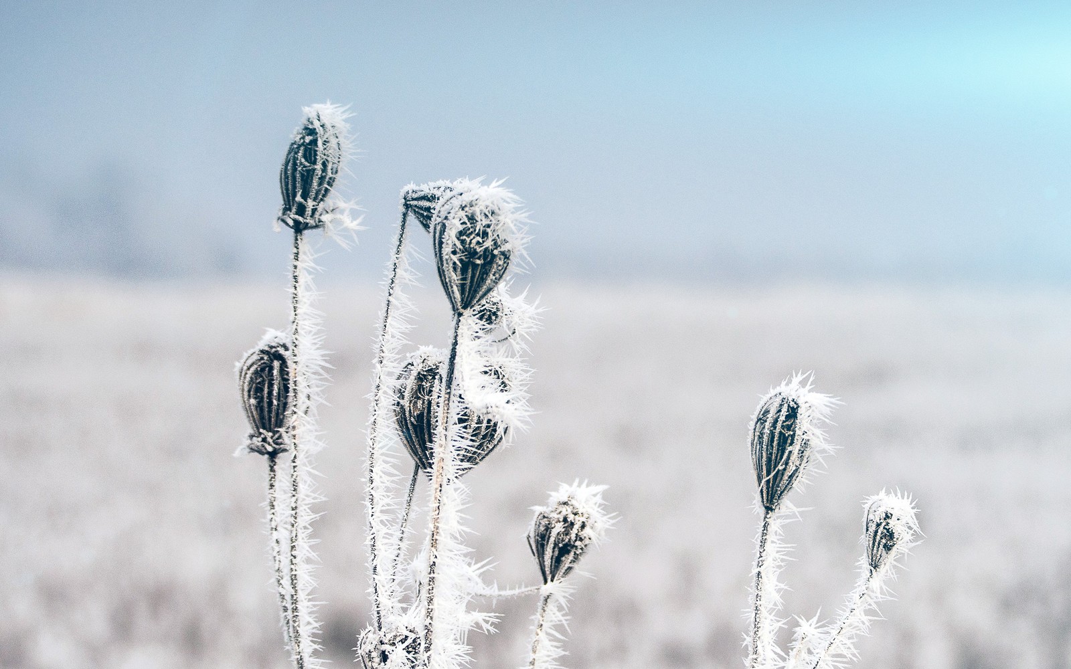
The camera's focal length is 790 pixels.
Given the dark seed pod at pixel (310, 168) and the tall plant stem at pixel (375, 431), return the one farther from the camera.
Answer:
the tall plant stem
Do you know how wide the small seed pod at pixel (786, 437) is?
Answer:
0.9 in
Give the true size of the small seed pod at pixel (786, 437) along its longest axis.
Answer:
1.6 in
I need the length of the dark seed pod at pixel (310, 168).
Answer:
1.4 in
